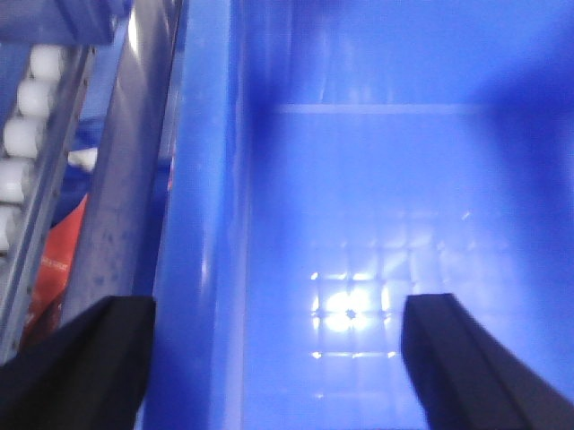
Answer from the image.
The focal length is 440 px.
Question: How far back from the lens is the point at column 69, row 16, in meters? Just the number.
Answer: 0.34

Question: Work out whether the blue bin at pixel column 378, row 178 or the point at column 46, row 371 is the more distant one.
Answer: blue bin at pixel column 378, row 178

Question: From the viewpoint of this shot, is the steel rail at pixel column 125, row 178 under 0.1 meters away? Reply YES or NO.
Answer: NO

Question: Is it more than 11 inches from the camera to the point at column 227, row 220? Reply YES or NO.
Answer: NO

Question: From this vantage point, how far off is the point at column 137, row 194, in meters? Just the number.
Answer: 0.30

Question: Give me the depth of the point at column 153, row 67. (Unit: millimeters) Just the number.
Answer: 355

